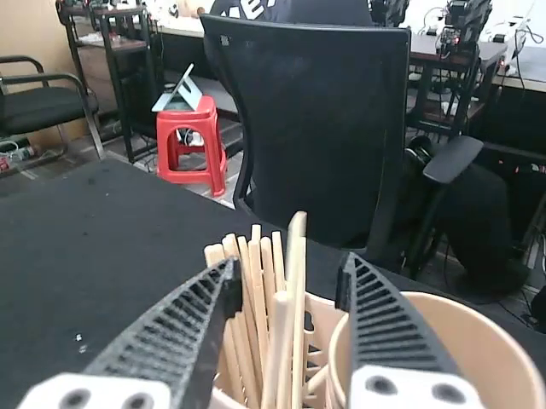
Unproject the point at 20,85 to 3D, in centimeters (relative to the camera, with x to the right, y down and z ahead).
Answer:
(-105.7, -48.5, 165.9)

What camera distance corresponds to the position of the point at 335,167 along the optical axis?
70.6 centimetres

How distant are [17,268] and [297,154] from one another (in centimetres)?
47.4

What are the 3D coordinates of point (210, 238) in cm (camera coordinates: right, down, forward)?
(-7.2, 4.9, 48.1)

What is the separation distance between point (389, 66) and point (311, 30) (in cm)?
12.6

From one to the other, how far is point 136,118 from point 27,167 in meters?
0.56

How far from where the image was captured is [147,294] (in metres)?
0.41

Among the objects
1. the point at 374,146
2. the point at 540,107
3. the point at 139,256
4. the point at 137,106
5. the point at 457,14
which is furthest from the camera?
the point at 137,106

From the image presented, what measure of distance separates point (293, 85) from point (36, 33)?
1621mm

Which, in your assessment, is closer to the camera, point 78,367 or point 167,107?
point 78,367

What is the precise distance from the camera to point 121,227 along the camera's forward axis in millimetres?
500

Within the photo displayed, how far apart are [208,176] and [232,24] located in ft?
3.56

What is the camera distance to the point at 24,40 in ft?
5.60

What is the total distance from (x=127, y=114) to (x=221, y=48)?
138.1cm

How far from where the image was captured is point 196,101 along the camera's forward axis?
5.366ft

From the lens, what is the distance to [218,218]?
1.684ft

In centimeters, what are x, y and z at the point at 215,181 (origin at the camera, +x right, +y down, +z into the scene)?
(-22.8, -7.8, 167.8)

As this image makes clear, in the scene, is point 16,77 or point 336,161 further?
point 16,77

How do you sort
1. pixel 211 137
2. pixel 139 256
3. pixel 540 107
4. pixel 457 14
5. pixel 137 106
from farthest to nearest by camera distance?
pixel 137 106
pixel 211 137
pixel 540 107
pixel 457 14
pixel 139 256

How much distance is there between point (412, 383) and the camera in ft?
0.24

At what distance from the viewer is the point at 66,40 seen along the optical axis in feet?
5.96

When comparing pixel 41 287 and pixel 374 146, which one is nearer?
pixel 41 287

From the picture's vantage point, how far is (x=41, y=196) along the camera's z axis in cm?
56.0
